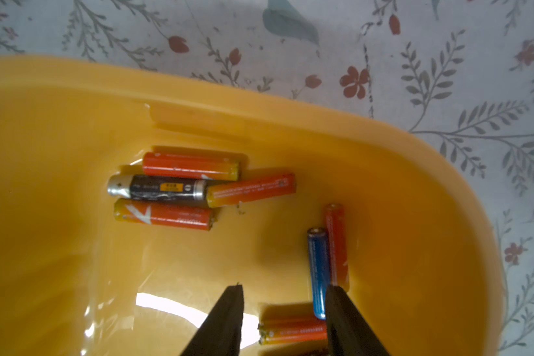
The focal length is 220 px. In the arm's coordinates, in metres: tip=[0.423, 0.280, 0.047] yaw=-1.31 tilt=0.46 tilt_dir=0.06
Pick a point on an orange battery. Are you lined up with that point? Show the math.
Orange battery: pixel (291, 331)
Spot straight below the gripper: (280, 273)
Offset right in the picture ≈ 0.006 m
Offset up in the picture ≈ -0.027 m
Picture right, in the arm's axes = (cos(yaw), sin(yaw)) = (cos(-1.31), sin(-1.31)) = (0.258, -0.966)
Picture up, in the arm's axes = (-sin(yaw), cos(yaw)) = (0.966, 0.258)
Move = offset right * picture right + offset up * picture up = 0.006 * (0.258, -0.966) + (-0.027) * (0.966, 0.258) = (-0.025, -0.013) m
Goal = tip + move = (0.423, 0.280) + (-0.025, -0.013) = (0.398, 0.267) m
Distance to move = sqrt((-0.025)^2 + (-0.013)^2) = 0.028 m
Lined up (within 0.02 m)? 0.028 >= 0.02, so no
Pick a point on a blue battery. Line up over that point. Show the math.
Blue battery: pixel (318, 271)
Spot straight below the gripper: (280, 273)
Offset right in the picture ≈ 0.019 m
Offset up in the picture ≈ 0.004 m
Picture right, in the arm's axes = (cos(yaw), sin(yaw)) = (cos(-1.31), sin(-1.31)) = (0.258, -0.966)
Picture up, in the arm's axes = (-sin(yaw), cos(yaw)) = (0.966, 0.258)
Move = offset right * picture right + offset up * picture up = 0.019 * (0.258, -0.966) + 0.004 * (0.966, 0.258) = (0.009, -0.017) m
Goal = tip + move = (0.423, 0.280) + (0.009, -0.017) = (0.432, 0.263) m
Distance to move = sqrt(0.009^2 + (-0.017)^2) = 0.019 m
Lined up before the move (within 0.02 m)? 0.019 < 0.02, so yes
